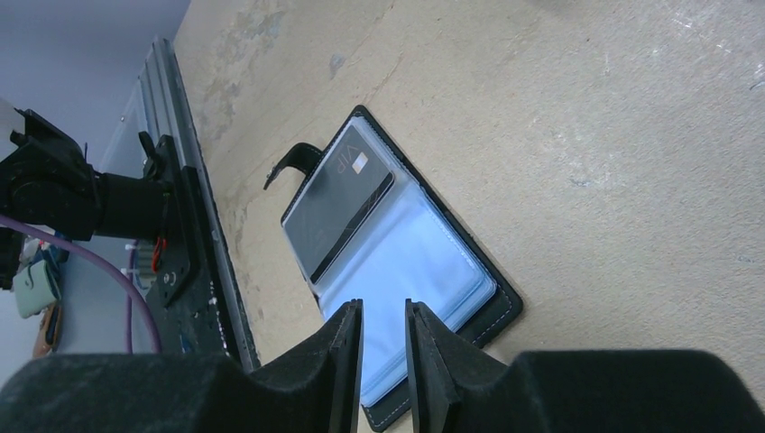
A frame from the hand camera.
fingertip plane to the black credit card (centimeters) = 9.4
lateral correction for the strap (centimeters; count right as positive) = -5.6
the black card holder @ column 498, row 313 horizontal side vs hand = right
sideways alignment to the black credit card (centimeters; positive means right) = -2.6
TCP advance needed to reach the strap (centimeters) = 12.8
